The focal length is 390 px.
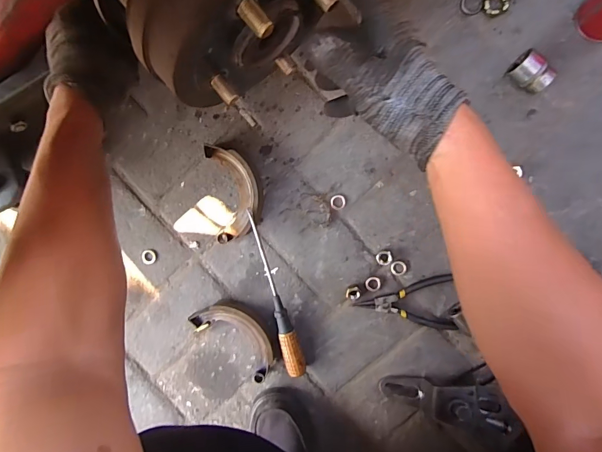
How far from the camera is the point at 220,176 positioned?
56.8 cm

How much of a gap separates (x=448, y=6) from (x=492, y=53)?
0.282 feet

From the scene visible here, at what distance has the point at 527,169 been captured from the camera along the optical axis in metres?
0.523

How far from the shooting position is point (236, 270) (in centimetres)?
58.1

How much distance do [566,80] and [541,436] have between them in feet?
1.481

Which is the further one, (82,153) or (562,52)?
(562,52)

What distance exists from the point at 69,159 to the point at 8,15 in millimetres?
241

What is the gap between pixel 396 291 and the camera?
0.558 meters

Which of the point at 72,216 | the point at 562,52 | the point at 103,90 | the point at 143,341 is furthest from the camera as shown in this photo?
the point at 143,341

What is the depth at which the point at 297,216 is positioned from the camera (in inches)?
21.97

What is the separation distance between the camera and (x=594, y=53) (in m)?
0.505

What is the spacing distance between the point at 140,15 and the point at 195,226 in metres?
0.368

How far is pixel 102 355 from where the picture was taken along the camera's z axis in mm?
275

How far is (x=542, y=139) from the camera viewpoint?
521mm

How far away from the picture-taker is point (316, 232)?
0.560 metres

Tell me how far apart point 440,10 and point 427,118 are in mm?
355

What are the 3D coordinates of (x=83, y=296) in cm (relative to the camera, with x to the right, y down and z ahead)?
(-16.0, 5.2, 27.9)

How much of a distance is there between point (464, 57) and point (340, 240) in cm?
29.6

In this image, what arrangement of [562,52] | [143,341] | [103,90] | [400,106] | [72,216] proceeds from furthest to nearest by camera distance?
[143,341]
[562,52]
[103,90]
[72,216]
[400,106]

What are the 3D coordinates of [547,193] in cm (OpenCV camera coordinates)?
(32.6, -4.3, 52.2)

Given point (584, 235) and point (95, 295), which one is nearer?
point (95, 295)

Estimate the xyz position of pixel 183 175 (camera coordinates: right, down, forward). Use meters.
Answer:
(-0.177, -0.075, 0.572)

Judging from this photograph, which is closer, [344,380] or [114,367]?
[114,367]
